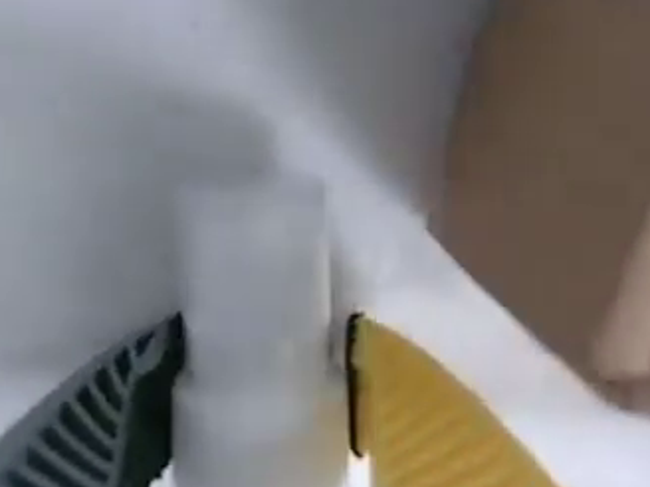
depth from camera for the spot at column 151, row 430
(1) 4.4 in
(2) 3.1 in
(1) 4.4 in
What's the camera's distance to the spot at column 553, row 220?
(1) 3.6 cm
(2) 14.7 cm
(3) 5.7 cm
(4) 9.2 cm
(4) 9.2 cm
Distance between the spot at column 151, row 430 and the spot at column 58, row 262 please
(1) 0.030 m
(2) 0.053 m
(1) 0.030 m
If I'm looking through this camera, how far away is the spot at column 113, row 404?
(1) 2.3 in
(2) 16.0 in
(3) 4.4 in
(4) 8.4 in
(3) 4.4 in
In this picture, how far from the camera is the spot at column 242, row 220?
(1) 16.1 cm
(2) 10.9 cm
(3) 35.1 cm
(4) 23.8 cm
(2) 10.9 cm
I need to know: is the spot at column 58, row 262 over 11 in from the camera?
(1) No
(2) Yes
(1) No
